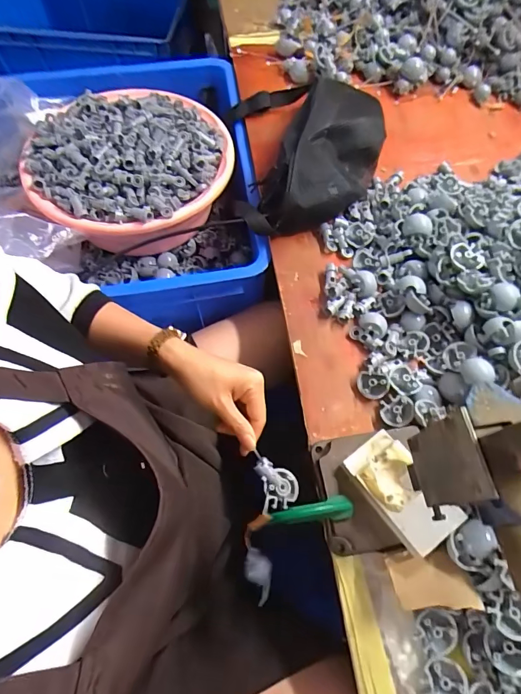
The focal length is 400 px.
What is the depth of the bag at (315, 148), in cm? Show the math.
Edges: (225, 117), (384, 117)
Actual size ~ 23.5 cm
Size in the image = 384 - 225 = 159 px
Distance = focal length * actual size / size in the image = 400 * 23.5 / 159 = 59.1 cm
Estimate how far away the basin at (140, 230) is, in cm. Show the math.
Edges: (18, 169), (234, 169)
Actual size ~ 36.7 cm
Size in the image = 234 - 18 = 216 px
Distance = focal length * actual size / size in the image = 400 * 36.7 / 216 = 68.0 cm
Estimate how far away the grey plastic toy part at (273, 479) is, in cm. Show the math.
Edges: (255, 451), (269, 513)
Actual size ~ 6.7 cm
Size in the image = sqrt((269 - 255)**2 + (513 - 451)**2) = 64 px
Distance = focal length * actual size / size in the image = 400 * 6.7 / 64 = 41.9 cm
